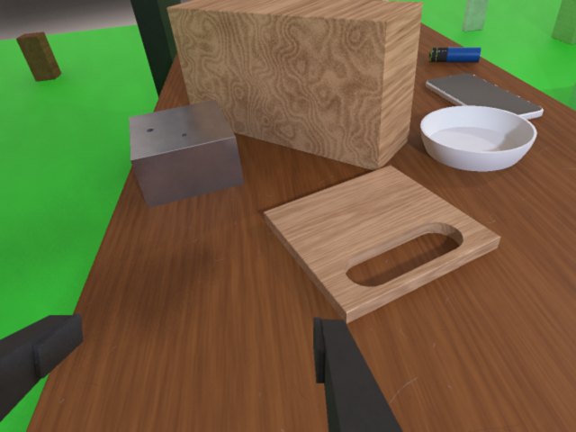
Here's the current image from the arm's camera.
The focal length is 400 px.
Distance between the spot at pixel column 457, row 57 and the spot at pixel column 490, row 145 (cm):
26.3
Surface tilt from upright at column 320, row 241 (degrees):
90
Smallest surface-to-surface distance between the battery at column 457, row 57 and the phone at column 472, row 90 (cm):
6.2
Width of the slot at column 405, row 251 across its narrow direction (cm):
3.2
